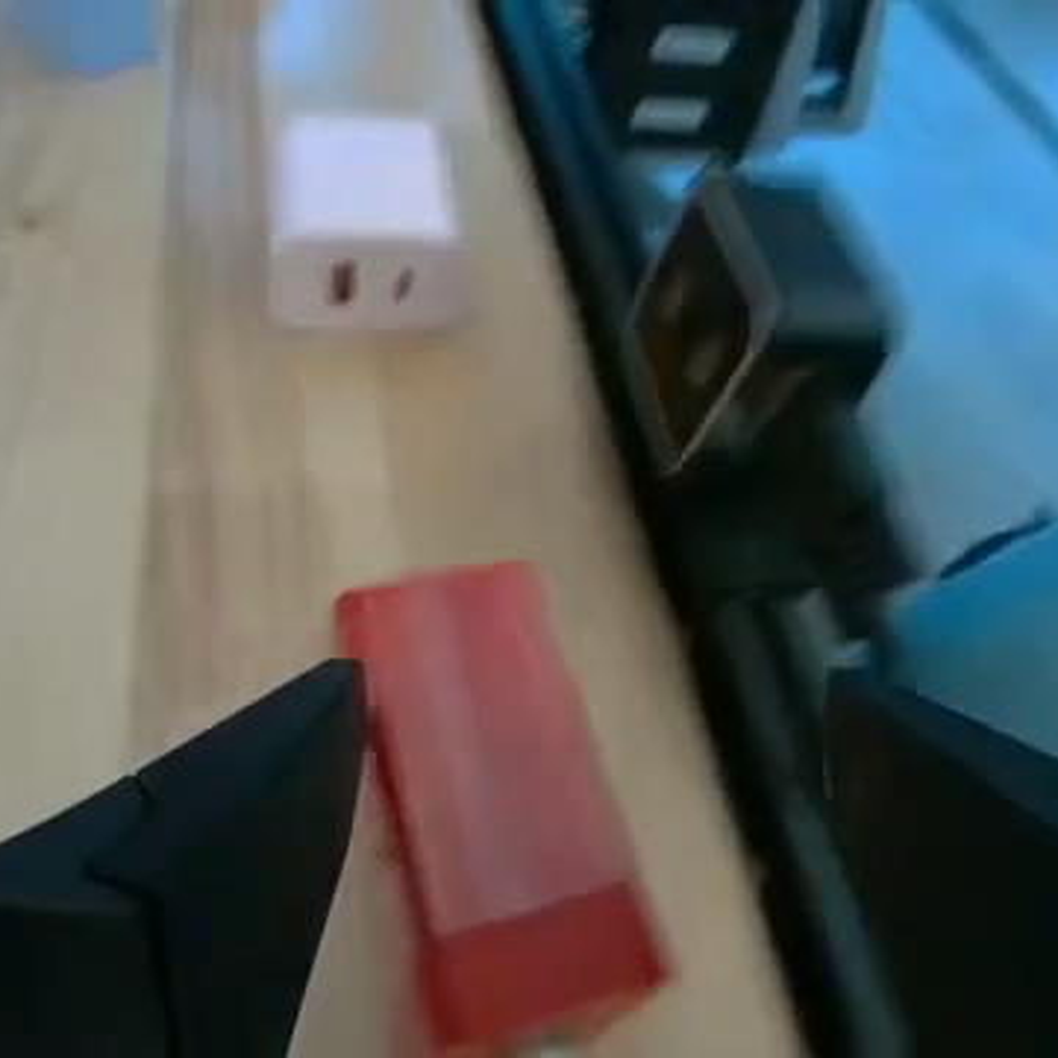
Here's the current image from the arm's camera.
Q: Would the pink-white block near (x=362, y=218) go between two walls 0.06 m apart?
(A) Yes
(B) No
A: (A)
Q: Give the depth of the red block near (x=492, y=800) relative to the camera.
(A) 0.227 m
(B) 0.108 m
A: (B)
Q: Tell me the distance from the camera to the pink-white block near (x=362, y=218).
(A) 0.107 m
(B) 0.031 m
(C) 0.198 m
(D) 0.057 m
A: (C)
